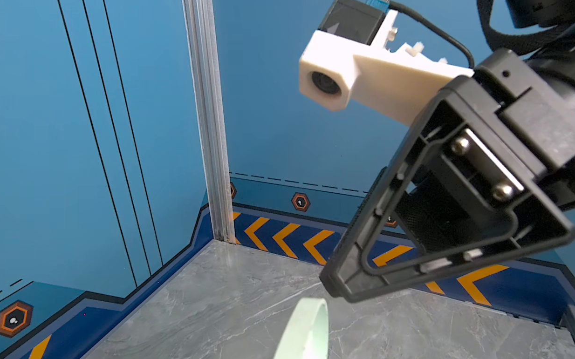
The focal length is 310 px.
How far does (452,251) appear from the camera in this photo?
118 mm

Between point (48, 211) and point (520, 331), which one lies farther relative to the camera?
point (520, 331)

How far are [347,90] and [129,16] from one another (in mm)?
508

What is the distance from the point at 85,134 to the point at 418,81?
0.492 m

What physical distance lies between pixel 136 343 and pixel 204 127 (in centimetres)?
43.8

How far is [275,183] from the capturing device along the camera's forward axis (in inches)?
28.97

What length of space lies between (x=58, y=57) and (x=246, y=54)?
0.336 metres

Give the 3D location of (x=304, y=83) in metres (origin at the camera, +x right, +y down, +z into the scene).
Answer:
(0.009, -0.054, 0.195)

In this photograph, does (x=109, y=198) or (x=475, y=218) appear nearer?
(x=475, y=218)

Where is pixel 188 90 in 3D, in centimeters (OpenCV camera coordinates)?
(-21.4, -17.6, 68.2)

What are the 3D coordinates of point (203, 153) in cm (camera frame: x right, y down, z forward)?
(-20.3, -5.6, 74.8)

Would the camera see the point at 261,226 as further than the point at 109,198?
Yes

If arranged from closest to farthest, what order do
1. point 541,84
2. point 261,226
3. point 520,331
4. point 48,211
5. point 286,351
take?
point 286,351, point 541,84, point 48,211, point 520,331, point 261,226

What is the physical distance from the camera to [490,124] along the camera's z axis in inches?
4.79

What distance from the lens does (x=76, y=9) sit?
0.454 meters

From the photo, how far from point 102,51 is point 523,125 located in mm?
557

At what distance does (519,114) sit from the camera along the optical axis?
12.3cm

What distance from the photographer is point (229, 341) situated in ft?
1.631

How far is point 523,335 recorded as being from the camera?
506mm

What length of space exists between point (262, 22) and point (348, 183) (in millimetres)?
344

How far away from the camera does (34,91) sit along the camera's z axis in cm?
41.1

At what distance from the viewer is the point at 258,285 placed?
2.041ft

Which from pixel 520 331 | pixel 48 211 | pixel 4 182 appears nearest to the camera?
pixel 4 182
